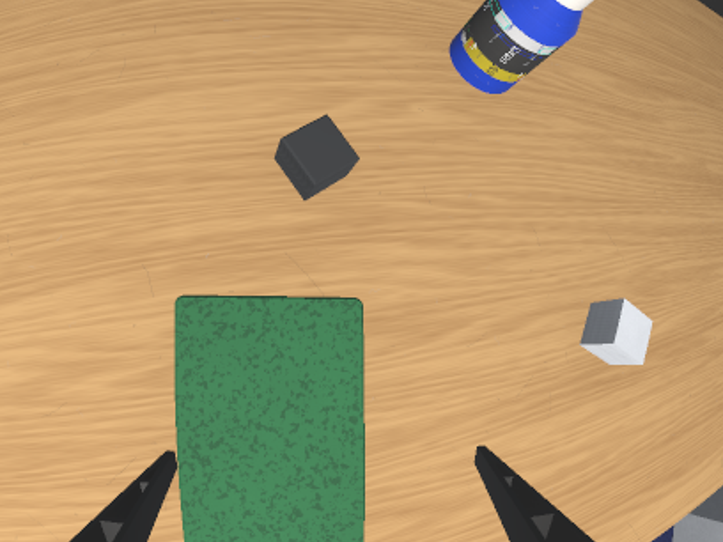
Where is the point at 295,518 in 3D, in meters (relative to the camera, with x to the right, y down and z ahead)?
(-0.024, 0.091, 0.149)

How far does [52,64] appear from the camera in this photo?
17.2 cm

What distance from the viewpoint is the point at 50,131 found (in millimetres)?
167

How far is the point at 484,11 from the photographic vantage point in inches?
8.00

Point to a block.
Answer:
[316, 156]

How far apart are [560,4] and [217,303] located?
198mm

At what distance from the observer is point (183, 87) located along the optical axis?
190mm

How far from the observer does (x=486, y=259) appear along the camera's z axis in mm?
223

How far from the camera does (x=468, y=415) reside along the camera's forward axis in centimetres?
20.6

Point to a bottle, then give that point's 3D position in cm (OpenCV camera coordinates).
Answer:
(523, 22), at (7.7, -11.9, 18.6)

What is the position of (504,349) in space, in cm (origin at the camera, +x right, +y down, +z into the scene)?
(7.2, 3.8, 21.8)

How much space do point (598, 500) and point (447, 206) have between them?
196 mm

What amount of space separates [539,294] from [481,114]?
104 millimetres

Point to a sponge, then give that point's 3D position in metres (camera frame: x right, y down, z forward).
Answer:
(270, 433), at (-0.032, 0.058, 0.153)

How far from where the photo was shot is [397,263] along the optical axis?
0.207 m

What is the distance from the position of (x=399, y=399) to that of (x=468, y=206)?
10.1 centimetres

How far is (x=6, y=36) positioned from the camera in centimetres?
16.5
